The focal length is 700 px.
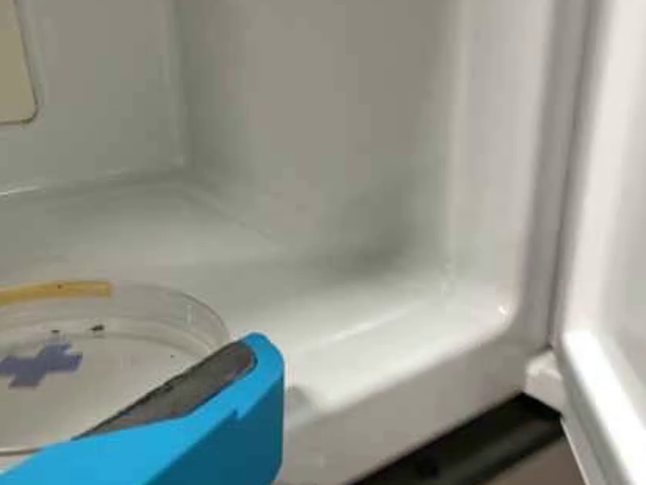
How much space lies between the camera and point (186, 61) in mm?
385

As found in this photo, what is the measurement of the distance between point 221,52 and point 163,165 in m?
0.083

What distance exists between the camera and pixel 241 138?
35.7cm

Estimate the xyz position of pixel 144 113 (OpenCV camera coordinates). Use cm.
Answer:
(-9.7, -7.0, 39.2)

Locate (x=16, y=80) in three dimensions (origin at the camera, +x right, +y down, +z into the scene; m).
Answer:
(-0.151, -0.080, 0.361)

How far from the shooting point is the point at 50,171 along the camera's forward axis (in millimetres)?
386

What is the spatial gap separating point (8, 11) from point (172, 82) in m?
0.084

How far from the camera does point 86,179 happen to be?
1.293 feet

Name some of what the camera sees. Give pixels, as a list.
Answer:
- clear round dish [141, 357]

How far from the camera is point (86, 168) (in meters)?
0.392

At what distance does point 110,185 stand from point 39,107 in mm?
53

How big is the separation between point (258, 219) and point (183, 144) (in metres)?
0.085

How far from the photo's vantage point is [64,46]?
1.202 feet

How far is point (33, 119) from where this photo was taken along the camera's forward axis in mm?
372

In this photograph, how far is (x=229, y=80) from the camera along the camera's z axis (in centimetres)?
35.5
